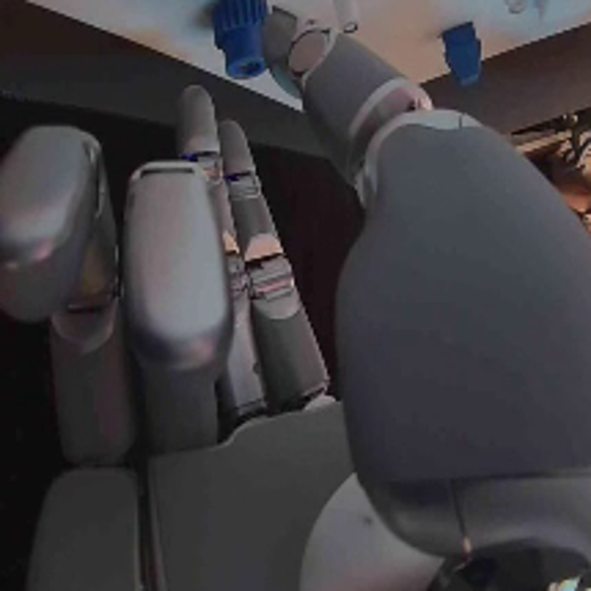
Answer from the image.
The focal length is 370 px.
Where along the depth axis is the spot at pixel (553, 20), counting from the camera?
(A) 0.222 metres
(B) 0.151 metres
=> B
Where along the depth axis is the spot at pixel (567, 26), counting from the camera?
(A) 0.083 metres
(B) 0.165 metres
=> B
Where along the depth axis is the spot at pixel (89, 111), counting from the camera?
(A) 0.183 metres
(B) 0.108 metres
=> A
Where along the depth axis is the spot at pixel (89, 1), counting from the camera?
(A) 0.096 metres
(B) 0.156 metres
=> A
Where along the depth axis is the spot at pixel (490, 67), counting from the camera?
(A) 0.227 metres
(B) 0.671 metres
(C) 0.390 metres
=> A
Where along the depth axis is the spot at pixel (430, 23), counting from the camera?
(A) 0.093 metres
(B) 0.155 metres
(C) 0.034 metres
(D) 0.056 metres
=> B
